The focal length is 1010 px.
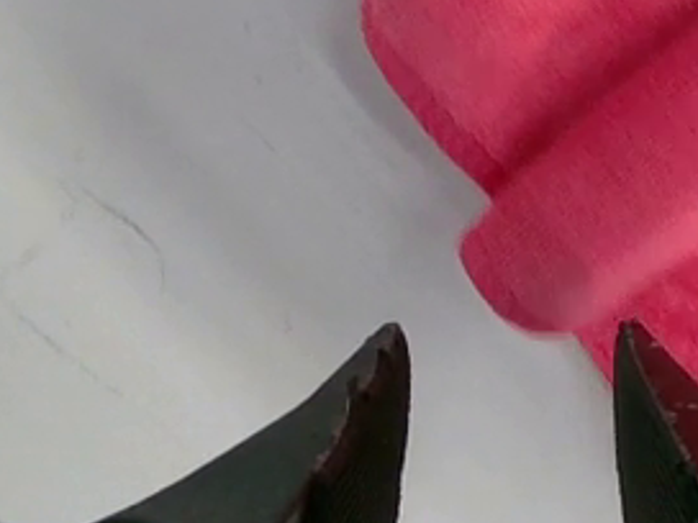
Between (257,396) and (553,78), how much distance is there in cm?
10.4

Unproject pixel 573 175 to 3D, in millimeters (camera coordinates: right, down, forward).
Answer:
(37, -15, 161)

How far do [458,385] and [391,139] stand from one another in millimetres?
56

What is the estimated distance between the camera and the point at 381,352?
13.2 cm

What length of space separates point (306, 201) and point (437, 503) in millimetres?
77

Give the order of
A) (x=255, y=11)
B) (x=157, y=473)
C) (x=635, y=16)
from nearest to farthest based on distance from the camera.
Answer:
(x=635, y=16) → (x=255, y=11) → (x=157, y=473)

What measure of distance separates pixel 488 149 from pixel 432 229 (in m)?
0.026

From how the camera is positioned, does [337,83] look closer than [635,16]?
No

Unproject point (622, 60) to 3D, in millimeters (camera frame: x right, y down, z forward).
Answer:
(45, -34, 157)

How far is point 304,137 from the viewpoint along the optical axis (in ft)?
0.634

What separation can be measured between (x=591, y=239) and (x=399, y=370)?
0.047 metres

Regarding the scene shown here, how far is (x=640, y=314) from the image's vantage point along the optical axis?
174mm

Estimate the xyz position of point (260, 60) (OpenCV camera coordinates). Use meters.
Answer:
(-0.017, -0.039, 0.189)

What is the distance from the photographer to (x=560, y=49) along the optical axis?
0.160 m

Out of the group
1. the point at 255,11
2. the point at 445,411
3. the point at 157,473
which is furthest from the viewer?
the point at 157,473

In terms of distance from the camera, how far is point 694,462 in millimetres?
87

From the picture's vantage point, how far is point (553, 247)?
0.165 meters

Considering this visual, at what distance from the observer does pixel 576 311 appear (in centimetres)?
16.9

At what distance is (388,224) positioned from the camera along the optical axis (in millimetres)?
196

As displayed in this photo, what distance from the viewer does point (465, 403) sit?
21.0 cm

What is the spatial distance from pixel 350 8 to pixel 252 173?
0.041m

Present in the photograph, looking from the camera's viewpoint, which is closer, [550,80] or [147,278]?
[550,80]

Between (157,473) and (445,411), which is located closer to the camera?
(445,411)
